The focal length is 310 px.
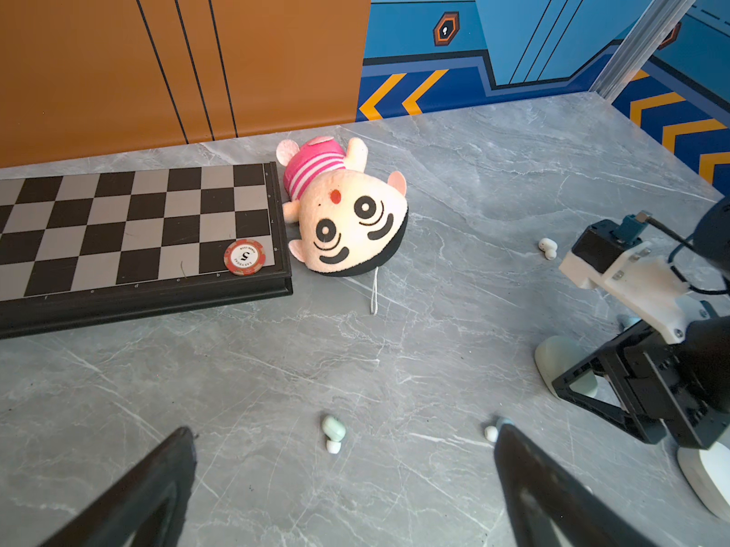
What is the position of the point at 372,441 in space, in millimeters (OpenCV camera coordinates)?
(6, 138, 275)

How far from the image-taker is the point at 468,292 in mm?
370

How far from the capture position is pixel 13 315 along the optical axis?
0.244 meters

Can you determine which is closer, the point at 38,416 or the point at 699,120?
the point at 38,416

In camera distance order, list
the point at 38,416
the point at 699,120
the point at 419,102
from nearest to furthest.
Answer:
the point at 38,416
the point at 419,102
the point at 699,120

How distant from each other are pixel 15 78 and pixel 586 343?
0.696 m

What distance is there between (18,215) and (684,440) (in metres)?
0.577

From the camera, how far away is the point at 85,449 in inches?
9.24

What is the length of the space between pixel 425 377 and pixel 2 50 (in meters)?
0.542

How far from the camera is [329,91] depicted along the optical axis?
47.5 cm

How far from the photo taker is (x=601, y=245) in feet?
0.835

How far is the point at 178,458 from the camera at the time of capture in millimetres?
82

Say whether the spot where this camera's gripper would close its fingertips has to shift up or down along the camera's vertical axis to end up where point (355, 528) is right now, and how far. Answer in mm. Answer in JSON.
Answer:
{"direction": "down", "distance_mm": 137}

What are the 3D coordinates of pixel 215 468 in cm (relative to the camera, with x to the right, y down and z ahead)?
(-12.2, 14.8, 24.4)

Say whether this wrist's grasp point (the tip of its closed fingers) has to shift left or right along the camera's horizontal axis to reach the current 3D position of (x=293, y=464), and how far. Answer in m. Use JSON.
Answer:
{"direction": "left", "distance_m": 0.053}

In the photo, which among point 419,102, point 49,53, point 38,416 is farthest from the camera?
point 419,102

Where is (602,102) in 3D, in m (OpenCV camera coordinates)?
(0.493, -0.333, 0.666)

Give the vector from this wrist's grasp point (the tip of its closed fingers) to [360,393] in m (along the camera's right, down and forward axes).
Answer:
(0.001, 0.057, 0.199)

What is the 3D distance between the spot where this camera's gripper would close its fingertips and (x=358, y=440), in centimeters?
19.9

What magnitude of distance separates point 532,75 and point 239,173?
1.989 feet

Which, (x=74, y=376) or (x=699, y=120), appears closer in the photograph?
(x=74, y=376)

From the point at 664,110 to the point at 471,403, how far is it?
28.87 inches

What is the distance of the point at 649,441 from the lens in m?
0.236

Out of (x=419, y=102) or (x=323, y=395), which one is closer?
(x=323, y=395)

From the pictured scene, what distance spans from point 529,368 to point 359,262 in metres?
0.208

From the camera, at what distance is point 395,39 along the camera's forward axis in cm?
45.6

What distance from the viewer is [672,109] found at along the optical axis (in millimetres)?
637
